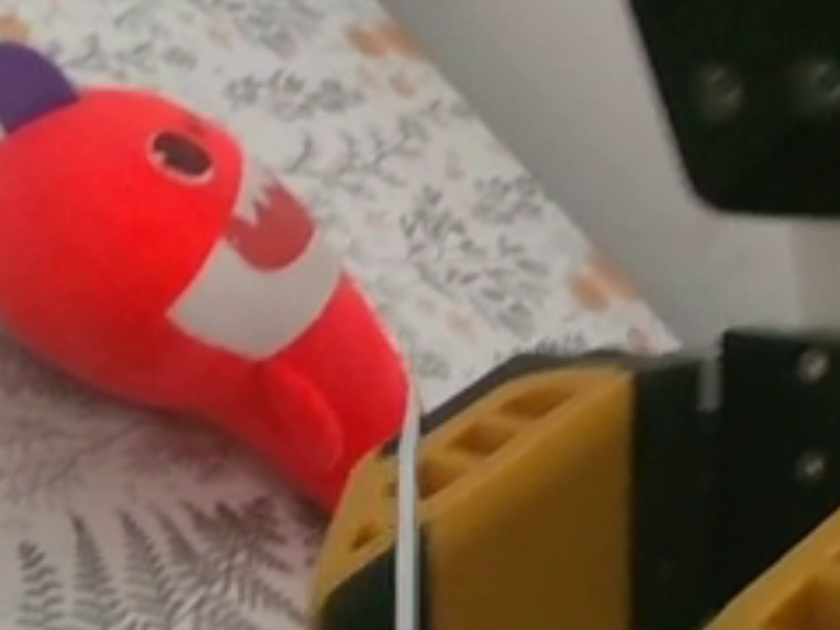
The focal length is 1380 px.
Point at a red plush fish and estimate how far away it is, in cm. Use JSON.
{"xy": [152, 260], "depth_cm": 42.6}
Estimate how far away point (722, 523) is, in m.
0.213
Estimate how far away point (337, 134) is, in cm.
72.1
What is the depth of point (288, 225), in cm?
47.5
